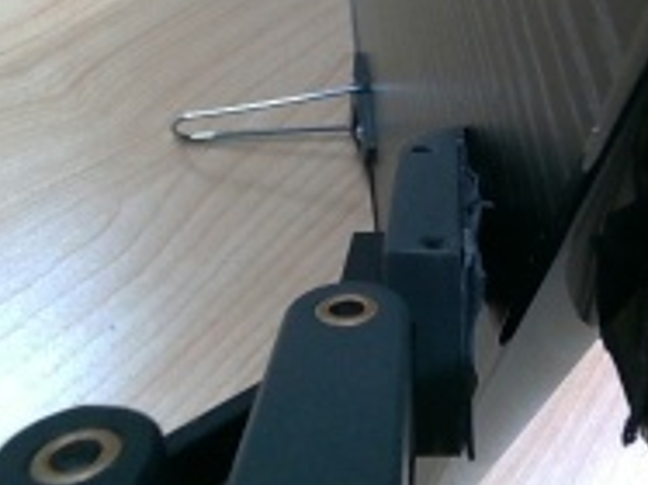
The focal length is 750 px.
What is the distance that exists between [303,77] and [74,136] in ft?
0.304

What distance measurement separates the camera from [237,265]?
274 millimetres

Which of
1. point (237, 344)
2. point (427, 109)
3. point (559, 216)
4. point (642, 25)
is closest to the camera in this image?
point (642, 25)

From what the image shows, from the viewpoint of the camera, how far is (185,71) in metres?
0.305

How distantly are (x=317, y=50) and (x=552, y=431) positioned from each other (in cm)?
18.5

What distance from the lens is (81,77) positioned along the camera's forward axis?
291 millimetres

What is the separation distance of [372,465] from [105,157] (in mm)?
239

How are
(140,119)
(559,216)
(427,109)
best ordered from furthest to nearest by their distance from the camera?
1. (140,119)
2. (427,109)
3. (559,216)

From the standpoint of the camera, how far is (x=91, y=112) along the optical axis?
0.286 metres

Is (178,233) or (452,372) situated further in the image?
(178,233)

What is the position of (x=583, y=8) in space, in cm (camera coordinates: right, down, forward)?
(2.4, -2.2, 6.6)

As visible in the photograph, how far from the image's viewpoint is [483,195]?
4.22 inches

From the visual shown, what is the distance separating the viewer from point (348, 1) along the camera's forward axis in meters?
0.348

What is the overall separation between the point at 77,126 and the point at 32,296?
0.213 feet

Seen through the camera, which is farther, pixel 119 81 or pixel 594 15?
pixel 119 81

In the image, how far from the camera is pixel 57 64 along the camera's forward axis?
29.1cm

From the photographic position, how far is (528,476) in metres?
0.267

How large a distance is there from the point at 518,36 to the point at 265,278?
196 millimetres

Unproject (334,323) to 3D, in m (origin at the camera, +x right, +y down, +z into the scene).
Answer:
(0.001, 0.008, 0.076)

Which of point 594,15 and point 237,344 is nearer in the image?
point 594,15

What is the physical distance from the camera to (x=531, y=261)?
84mm

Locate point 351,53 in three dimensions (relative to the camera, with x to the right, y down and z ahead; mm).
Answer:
(13, -84, 333)

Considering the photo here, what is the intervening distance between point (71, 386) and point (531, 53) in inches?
7.79
